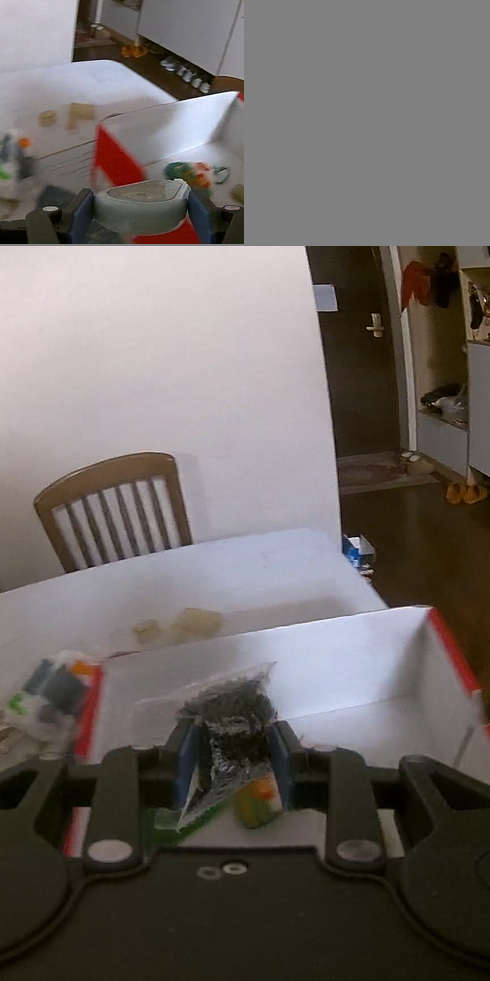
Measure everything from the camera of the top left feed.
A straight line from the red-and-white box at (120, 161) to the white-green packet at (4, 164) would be 14.4 cm long.
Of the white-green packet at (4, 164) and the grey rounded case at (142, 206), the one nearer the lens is the grey rounded case.
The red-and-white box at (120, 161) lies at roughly 31.6 cm from the camera.
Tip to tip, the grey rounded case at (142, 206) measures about 4.2 cm.
